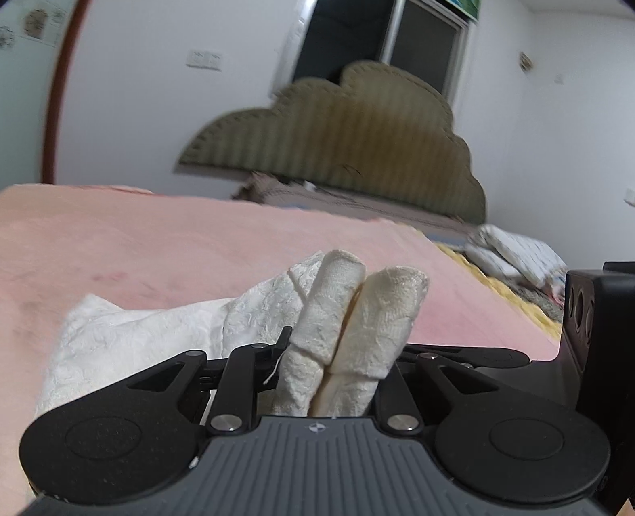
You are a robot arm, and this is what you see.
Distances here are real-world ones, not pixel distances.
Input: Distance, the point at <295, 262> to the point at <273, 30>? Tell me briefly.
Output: My estimate is 1.40 m.
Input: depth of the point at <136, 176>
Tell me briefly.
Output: Close to 1.30 m.
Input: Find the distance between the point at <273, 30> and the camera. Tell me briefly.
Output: Depth: 1.22 m.
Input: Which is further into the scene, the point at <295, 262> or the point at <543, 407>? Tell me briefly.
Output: The point at <295, 262> is the farther one.
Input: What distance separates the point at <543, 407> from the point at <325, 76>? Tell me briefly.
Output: Close to 1.75 m.
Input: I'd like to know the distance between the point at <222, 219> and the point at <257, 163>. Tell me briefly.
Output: roughly 0.91 m
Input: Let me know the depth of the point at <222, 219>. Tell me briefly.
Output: The depth is 0.63 m.
